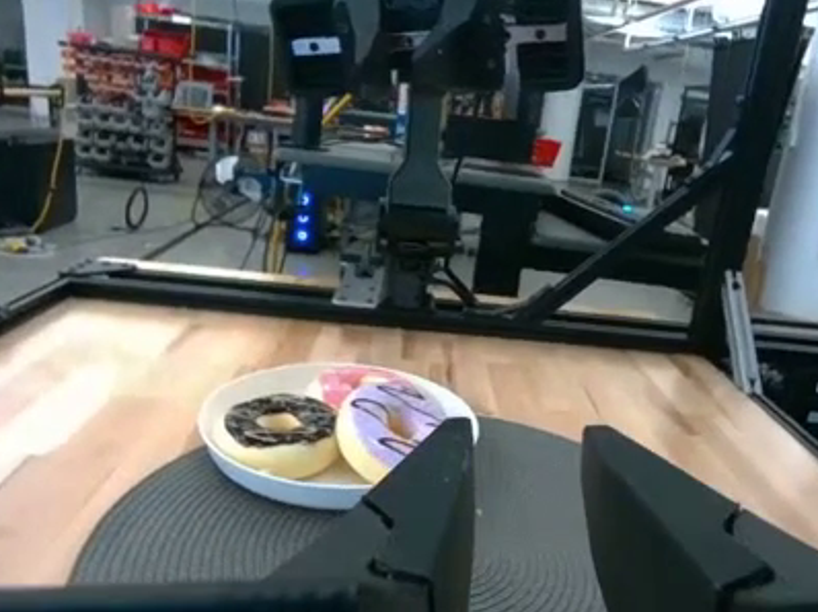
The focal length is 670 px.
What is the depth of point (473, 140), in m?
1.184
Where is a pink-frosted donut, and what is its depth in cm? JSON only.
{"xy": [336, 391], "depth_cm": 51.2}
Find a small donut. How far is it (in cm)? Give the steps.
Pixel: (280, 424)
Edge pixels: (233, 436), (333, 436)
Span in the image = 333 - 233 = 100 px
Actual span: about 6.5 cm
Distance from the camera = focal length * actual span / span in the image = 670 * 6.5 / 100 = 43.5 cm
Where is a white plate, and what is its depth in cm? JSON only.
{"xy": [331, 491], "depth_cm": 40.1}
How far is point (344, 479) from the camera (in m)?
0.426
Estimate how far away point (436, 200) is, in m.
0.718
